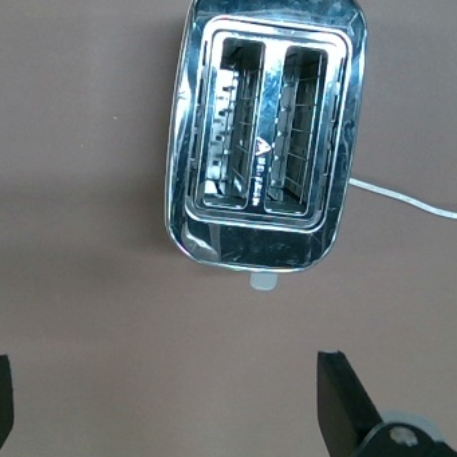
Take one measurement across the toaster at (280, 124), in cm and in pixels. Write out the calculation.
True size: about 15.6 cm
Opposite edges: (171, 110), (356, 135)
Size in pixels = sqrt((356 - 171)^2 + (135 - 110)^2) = 187 px
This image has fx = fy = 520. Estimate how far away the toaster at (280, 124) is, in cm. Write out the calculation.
Depth = focal length * true size / size in pixels = 520 * 15.6 / 187 = 43.4 cm
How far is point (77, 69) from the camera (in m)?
0.597
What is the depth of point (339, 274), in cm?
63.4
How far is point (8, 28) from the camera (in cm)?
59.0
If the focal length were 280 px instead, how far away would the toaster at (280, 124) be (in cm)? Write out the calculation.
Depth = focal length * true size / size in pixels = 280 * 15.6 / 187 = 23.4 cm
